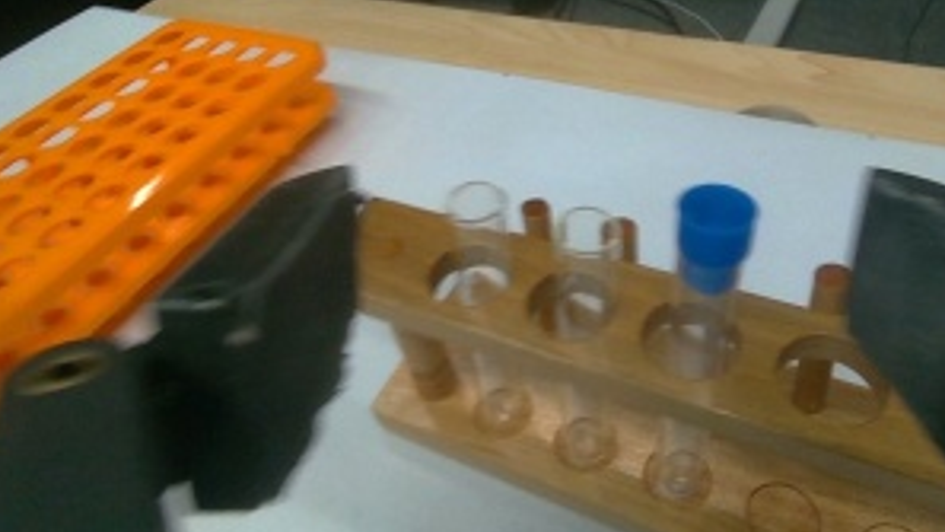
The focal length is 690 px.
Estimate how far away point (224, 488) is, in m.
0.069
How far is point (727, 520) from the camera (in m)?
0.194
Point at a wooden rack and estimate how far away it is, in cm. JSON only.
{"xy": [832, 469], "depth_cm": 14.2}
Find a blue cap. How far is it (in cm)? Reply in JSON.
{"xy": [720, 211], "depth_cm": 13.8}
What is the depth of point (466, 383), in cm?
23.8
